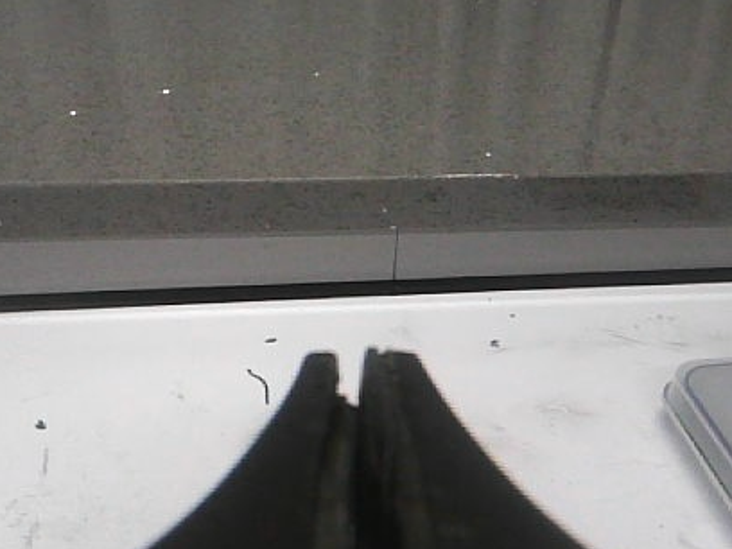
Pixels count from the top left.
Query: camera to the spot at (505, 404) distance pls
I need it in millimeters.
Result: approx. 534mm
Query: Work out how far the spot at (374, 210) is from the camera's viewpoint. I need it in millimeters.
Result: approx. 586mm
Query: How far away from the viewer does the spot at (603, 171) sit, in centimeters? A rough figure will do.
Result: approx. 59cm
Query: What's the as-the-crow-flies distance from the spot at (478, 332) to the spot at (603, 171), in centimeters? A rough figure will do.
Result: approx. 14cm
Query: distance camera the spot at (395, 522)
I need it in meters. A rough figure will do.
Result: approx. 0.09m
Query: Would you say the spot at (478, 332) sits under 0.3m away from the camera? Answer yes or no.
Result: no
